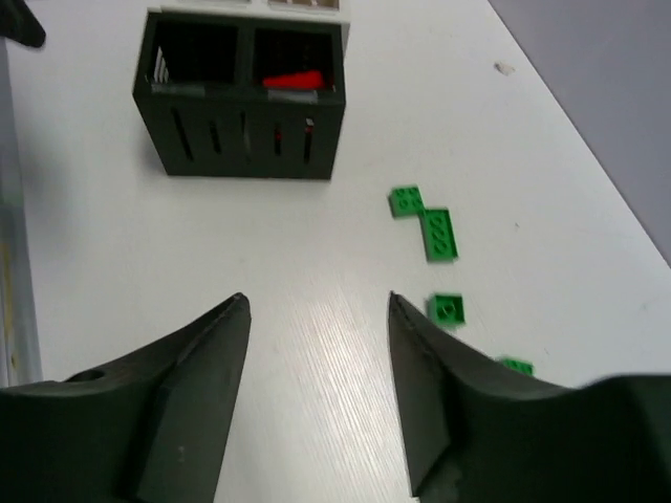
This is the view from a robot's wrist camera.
Operator: What's the depth of the spot at 452,112 in this frame, in metres? Leave out the unit.
Robot: 0.561
Operator: What's the depth of the spot at 34,82 in this frame, in metres? Leave out the unit.
Robot: 0.499
Operator: What's the depth of the spot at 588,108 in this frame, in metres? Leave out the unit.
Robot: 0.556
Operator: What's the depth of the spot at 124,148 in this frame, in metres? Leave out the unit.
Robot: 0.478
Operator: What's the depth of the spot at 558,239 in this frame, in metres? Leave out the unit.
Robot: 0.501
Operator: What's the depth of the spot at 290,212 in this frame, in metres? Leave out the unit.
Robot: 0.472
Operator: Compute the depth of the spot at 630,67 in camera coordinates. Use metres. Leave out the unit.
Robot: 0.491
Operator: how far away is the spot at 34,82 from the spot at 124,148
Use metres. Leave out the unit.
Robot: 0.152
